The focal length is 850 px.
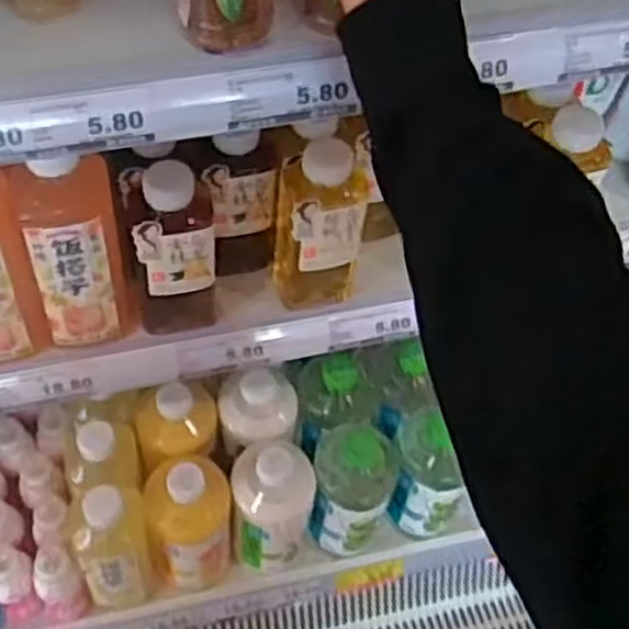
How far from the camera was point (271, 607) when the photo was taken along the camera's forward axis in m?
1.127

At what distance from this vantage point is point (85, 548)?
0.937 m

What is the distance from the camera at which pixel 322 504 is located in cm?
104.0

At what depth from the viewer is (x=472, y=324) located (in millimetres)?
476

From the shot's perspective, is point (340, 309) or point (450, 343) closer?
point (450, 343)

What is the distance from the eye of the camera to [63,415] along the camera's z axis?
1035 millimetres

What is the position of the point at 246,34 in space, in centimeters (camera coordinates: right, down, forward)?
(-4.4, -18.2, 53.4)

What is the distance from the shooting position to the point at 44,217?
643 millimetres

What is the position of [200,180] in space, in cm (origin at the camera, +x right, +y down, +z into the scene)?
(-9.7, -11.4, 71.0)

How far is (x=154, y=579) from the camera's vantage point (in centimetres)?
106.4

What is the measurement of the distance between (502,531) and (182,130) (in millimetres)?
307

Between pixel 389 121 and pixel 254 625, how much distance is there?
2.719 feet

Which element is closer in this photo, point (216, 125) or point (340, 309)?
point (216, 125)

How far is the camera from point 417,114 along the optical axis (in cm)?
48.5

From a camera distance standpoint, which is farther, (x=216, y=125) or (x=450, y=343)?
(x=216, y=125)

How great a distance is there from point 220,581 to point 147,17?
0.755 metres

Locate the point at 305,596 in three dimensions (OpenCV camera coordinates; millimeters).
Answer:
(-16, 344, 1132)

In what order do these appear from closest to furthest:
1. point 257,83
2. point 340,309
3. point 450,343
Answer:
point 450,343 < point 257,83 < point 340,309

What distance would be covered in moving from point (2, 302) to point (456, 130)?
40.5 centimetres

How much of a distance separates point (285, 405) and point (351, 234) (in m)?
0.359

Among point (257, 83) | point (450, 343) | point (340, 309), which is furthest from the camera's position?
point (340, 309)

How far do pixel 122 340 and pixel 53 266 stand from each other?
0.131 meters

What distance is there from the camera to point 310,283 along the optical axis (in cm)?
81.9
